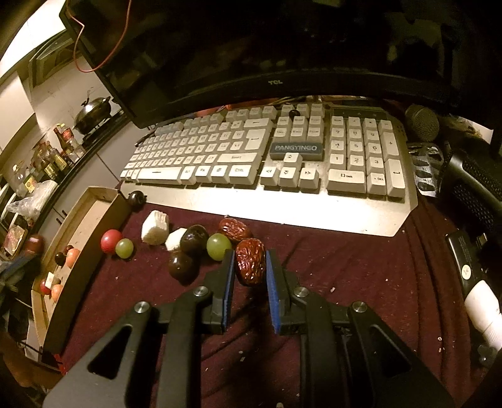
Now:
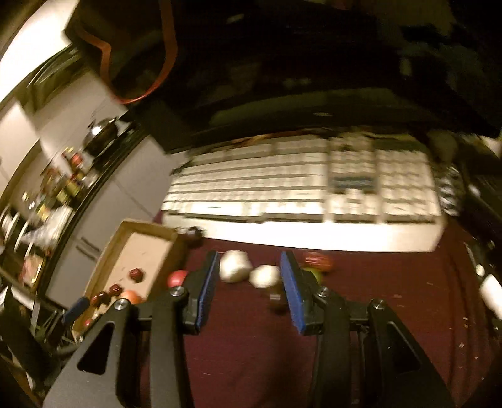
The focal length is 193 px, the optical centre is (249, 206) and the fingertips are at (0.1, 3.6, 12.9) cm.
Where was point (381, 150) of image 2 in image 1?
[338, 116]
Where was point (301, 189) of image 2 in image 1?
[236, 152]
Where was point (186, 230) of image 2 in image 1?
[129, 194]
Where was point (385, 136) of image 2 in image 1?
[348, 105]
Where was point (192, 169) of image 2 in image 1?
[151, 139]
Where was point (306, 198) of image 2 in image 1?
[236, 161]
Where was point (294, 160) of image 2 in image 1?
[237, 126]
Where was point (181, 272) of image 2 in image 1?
[112, 231]
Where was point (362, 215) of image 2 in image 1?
[298, 180]
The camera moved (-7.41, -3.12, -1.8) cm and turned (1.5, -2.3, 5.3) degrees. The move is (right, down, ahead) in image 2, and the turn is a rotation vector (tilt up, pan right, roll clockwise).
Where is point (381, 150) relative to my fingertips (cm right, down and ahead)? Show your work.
Same point in image 1: (338, 116)
Lens distortion: too large to triangulate
Estimated depth ≈ 19.7 cm
Right of the camera ≈ 16.9 cm
Down from the camera ≈ -7.3 cm
Offset = (right, down, depth) - fingertips = (16.9, -7.3, 19.7) - (0.1, 3.6, 12.9) = (16.8, -10.9, 6.8) cm
Would the fingertips close on that exact spot? no
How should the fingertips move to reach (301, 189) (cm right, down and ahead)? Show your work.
Same point in image 1: (236, 152)
Lens distortion: small
Corrected for the turn = (236, 152) rotated by (-1.5, 2.3, -5.3) degrees = (239, 159)
Shift in x = 239 - 301 = -62 px
Pixels from centre = 239 - 249 = -10 px
Depth = (focal length · move right - pixels from centre · move ahead) / shift = (193 · (-7.41) - (-10) · (-1.8)) / (-62) = (-1430.13 - 18) / (-62) = -1448.13 / (-62) = 23.4 cm
Right of the camera ≈ 6.6 cm
Down from the camera ≈ -2.2 cm
Offset = (right, down, depth) - fingertips = (6.6, -2.2, 23.4) - (0.1, 3.6, 12.9) = (6.5, -5.8, 10.5) cm
Would the fingertips close on that exact spot? no
